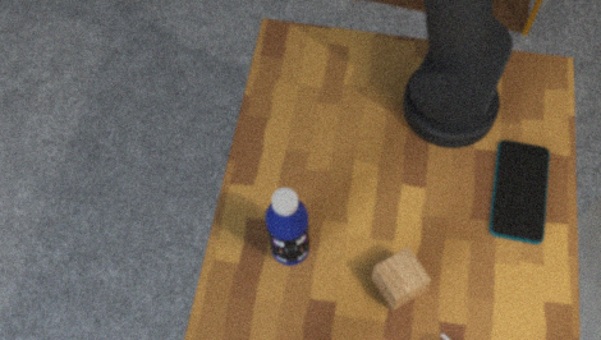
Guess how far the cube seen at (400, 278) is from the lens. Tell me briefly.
About 80.1 cm from the camera.

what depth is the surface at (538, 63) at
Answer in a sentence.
I'd estimate 101.6 cm.

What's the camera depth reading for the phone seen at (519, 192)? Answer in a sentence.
That's 90.1 cm.

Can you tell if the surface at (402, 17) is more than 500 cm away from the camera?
Nope

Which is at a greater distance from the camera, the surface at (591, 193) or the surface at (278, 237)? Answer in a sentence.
The surface at (591, 193) lies farther out.

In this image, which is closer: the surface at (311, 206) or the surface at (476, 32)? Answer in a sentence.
The surface at (476, 32) is nearer the lens.

